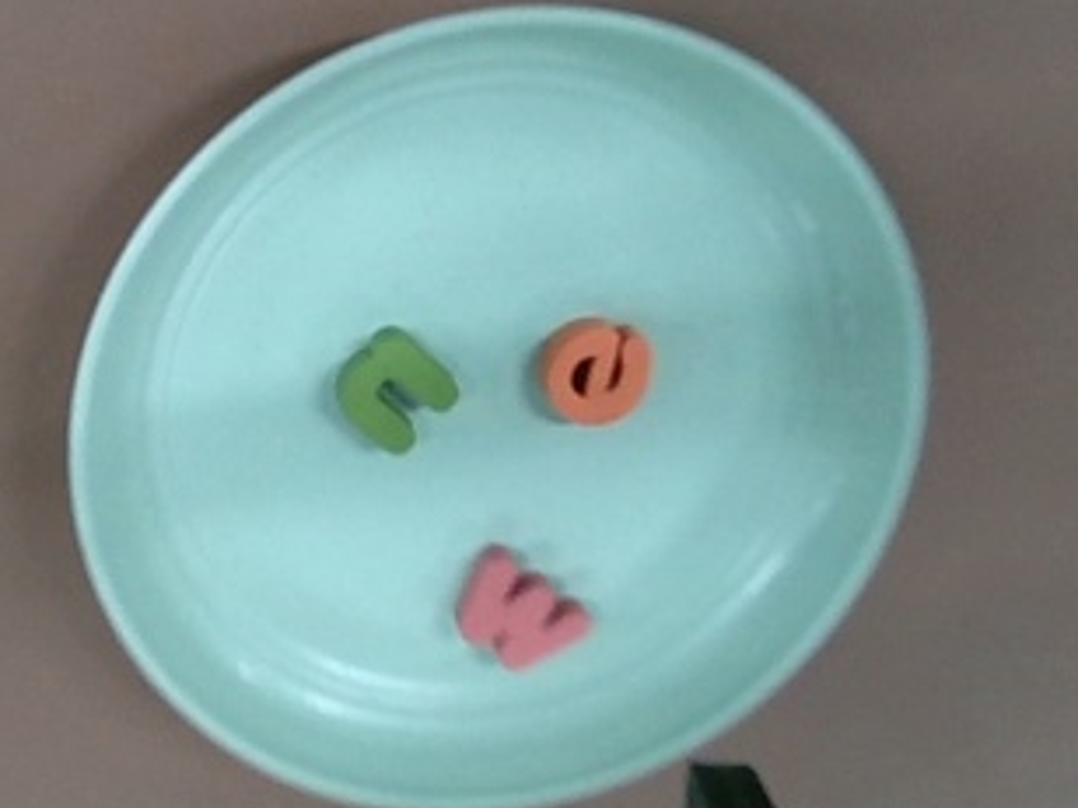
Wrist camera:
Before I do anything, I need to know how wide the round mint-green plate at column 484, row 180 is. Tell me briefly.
Approximately 198 mm.

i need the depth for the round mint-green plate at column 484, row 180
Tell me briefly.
About 309 mm from the camera.

